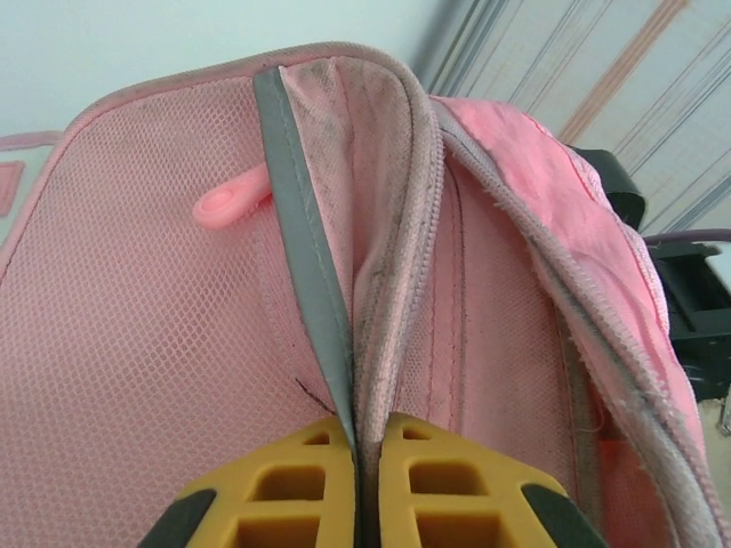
From where this photo was taken, how far away is point (73, 311), in mm? Digits only. 131
Which is at a greater distance from the camera, point (176, 235) or point (536, 111)? point (536, 111)
Point (536, 111) from point (50, 247), distance, in mm? Digits only. 790
